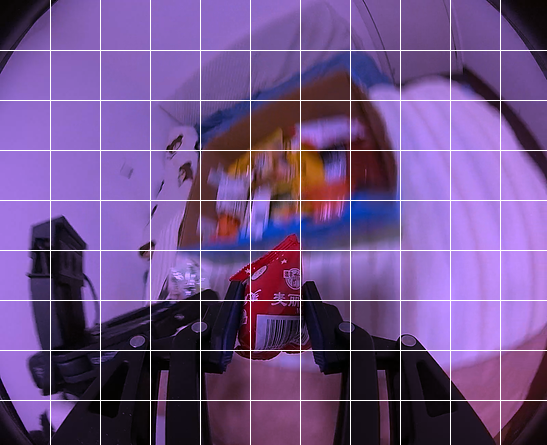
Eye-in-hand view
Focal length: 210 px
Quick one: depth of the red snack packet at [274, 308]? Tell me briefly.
3.7 inches from the camera.
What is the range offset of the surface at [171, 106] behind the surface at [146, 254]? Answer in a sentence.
The surface at [171, 106] is 15.5 inches farther back.
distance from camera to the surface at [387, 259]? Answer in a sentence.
I'd estimate 9.3 inches.
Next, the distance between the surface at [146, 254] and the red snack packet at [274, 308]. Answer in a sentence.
That's roughly 45.9 inches.
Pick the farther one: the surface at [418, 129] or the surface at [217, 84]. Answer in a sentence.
The surface at [217, 84] sits farther back.
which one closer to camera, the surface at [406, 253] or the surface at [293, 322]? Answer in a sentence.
The surface at [293, 322] is closer to the camera.
